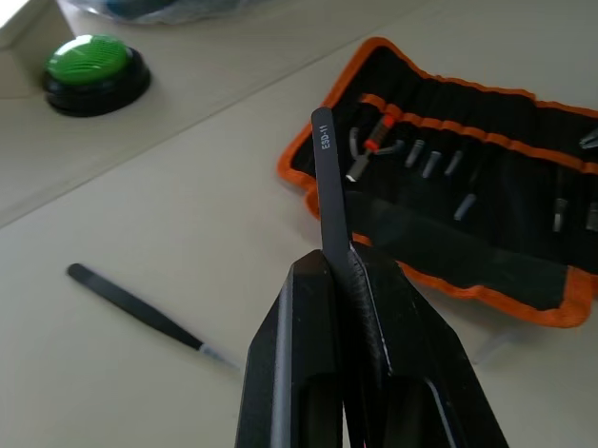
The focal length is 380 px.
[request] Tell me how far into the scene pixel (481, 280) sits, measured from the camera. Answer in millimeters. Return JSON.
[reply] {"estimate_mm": 185}
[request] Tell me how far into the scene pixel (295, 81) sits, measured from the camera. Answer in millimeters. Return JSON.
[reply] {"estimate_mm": 306}
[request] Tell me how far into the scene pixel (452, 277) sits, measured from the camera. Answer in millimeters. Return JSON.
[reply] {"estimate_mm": 188}
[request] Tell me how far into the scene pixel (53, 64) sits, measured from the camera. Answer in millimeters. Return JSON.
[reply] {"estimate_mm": 277}
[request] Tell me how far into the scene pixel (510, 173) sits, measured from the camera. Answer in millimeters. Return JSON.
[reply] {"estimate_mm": 234}
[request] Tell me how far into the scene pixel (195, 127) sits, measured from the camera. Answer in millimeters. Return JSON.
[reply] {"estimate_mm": 273}
